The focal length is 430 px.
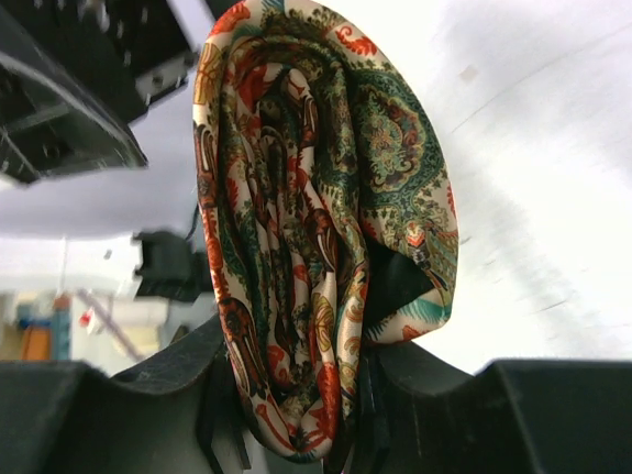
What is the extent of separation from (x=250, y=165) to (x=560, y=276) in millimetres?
207

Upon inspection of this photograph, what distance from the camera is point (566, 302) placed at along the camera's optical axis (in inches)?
9.26

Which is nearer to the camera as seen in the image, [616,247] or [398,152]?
[398,152]

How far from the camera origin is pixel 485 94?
28.1 cm

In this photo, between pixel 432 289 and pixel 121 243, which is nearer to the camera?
pixel 432 289

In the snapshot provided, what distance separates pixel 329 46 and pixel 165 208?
2.734 feet

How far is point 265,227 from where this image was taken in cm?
10.0

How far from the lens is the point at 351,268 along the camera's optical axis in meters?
0.096

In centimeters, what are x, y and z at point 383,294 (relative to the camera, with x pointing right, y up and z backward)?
(1.5, -1.3, -9.8)

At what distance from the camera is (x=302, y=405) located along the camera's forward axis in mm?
96

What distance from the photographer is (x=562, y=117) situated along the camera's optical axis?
0.239 m

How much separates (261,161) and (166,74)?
148 millimetres

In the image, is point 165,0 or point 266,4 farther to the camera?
point 165,0

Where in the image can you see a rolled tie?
[313, 217]

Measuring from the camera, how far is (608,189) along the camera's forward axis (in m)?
0.219

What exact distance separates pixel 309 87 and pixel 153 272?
1.504 ft

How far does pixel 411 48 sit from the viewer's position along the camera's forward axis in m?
0.341

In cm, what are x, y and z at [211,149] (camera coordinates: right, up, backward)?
(-2.2, 1.8, -8.9)
